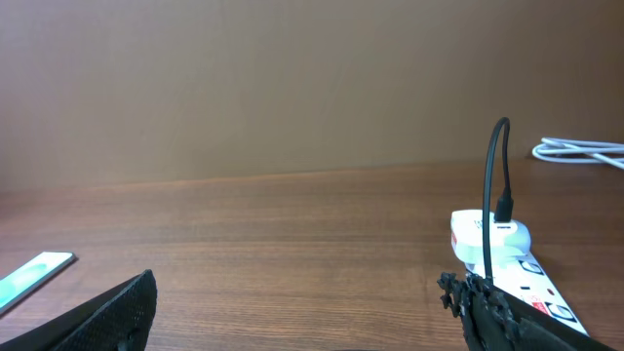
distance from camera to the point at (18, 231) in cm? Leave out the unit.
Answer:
58.6
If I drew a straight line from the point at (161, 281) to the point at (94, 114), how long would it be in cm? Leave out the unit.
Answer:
46.4
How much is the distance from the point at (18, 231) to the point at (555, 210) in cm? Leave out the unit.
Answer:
89.3
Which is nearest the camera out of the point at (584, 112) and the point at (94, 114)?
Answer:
point at (584, 112)
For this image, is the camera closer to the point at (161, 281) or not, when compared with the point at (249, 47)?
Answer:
Yep.
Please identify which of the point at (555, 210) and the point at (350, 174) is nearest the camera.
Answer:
point at (555, 210)
